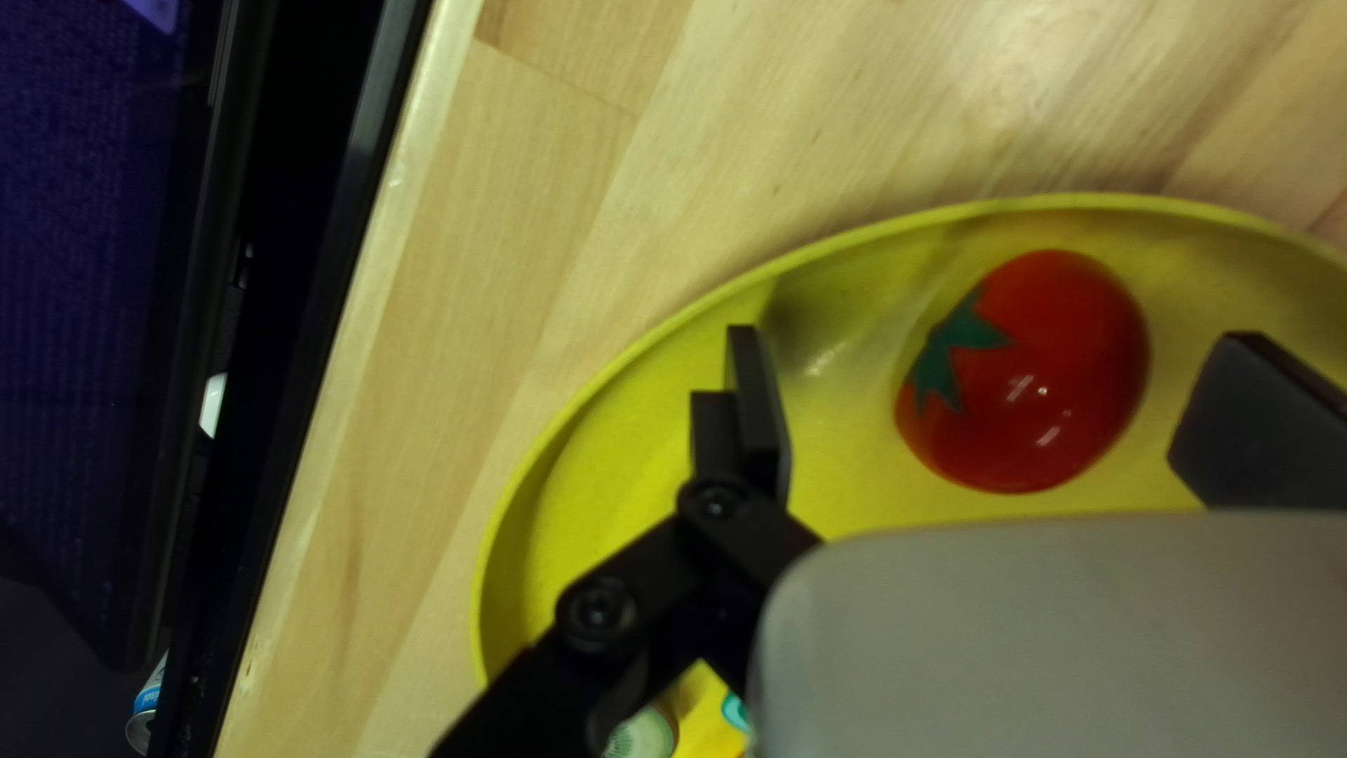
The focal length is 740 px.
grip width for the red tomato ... 54mm
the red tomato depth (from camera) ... 151mm
